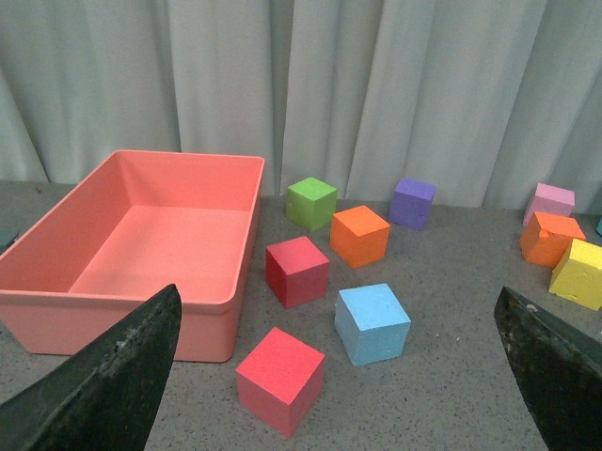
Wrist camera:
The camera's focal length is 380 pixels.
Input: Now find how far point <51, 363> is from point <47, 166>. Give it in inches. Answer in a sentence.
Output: A straight line from point <47, 166> to point <51, 363> would be 18.7in long.
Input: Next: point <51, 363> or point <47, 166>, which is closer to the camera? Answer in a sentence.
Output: Comparing how far point <51, 363> and point <47, 166> are from the camera, the nearer is point <51, 363>.
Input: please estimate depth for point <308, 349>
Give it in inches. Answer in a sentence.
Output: Along the camera's viewing axis, point <308, 349> is 13.8in out.
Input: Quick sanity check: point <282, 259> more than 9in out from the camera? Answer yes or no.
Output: Yes.
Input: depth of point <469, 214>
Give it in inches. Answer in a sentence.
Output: In camera coordinates, point <469, 214> has a depth of 28.0in.
